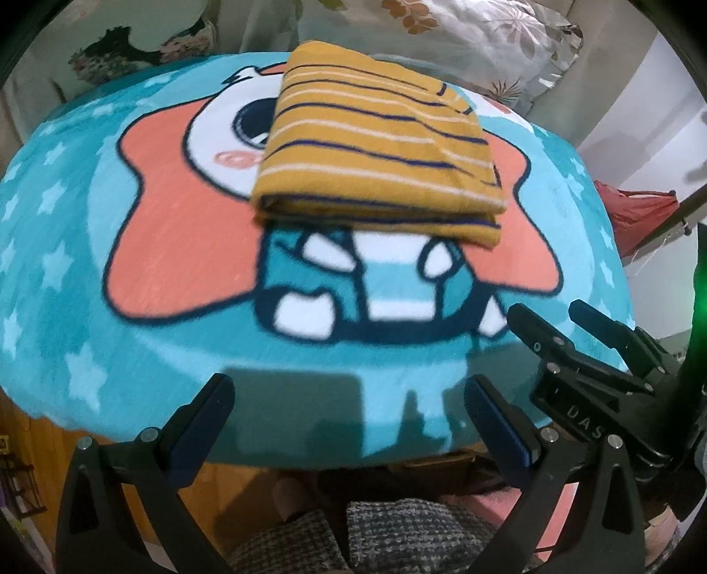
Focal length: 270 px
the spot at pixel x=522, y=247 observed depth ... 23.7 cm.
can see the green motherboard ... False.
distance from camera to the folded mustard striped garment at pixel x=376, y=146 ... 17.0 cm.
